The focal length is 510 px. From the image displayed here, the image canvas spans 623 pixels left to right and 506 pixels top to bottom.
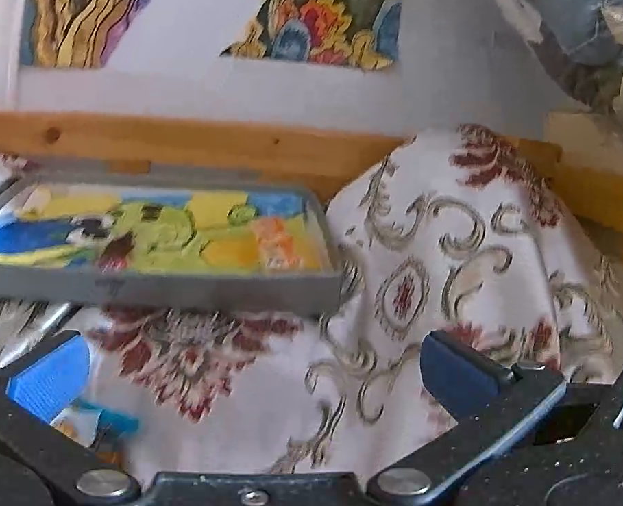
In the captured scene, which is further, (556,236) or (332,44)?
(332,44)

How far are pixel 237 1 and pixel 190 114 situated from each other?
16.6 cm

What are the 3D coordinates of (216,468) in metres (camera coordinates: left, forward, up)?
(0.057, 0.302, -0.138)

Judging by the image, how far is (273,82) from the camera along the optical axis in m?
0.650

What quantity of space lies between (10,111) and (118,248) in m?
0.281

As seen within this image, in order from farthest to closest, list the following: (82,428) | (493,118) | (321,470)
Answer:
(493,118), (321,470), (82,428)

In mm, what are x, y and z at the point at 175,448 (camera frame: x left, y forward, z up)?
(85, 306, -128)

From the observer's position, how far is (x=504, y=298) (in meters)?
0.325

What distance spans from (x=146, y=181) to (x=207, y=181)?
0.247 ft

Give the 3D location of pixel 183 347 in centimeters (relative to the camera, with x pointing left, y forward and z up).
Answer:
(9.1, 35.7, -6.9)

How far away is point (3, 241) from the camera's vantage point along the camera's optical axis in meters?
0.444

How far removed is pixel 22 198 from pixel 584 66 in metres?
0.625

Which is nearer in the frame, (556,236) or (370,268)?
(556,236)

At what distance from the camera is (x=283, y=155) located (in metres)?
0.610

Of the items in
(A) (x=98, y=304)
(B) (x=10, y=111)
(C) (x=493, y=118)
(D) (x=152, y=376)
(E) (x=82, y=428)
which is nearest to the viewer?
(E) (x=82, y=428)

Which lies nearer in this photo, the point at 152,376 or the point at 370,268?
the point at 152,376

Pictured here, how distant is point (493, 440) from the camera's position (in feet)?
0.222

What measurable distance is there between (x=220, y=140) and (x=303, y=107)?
133mm

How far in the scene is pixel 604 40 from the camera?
14.67 inches

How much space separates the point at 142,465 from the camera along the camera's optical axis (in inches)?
11.65

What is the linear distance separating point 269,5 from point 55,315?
1.569 ft

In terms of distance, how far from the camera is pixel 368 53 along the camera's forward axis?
654mm

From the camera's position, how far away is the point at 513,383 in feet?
0.292
